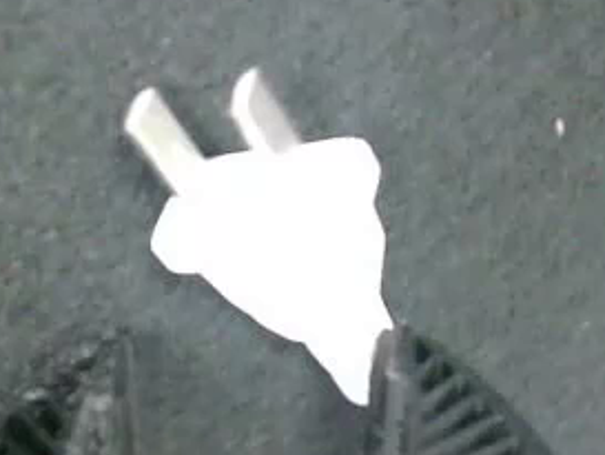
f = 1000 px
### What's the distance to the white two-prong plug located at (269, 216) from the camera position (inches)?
5.1 inches.

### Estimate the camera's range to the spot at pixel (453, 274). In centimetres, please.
14.2 centimetres.

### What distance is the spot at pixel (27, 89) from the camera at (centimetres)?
10.9 centimetres.

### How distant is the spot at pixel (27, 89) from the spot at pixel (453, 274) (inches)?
2.5 inches.

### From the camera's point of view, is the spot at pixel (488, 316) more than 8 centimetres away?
Yes.

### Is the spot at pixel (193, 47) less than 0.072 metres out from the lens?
No.

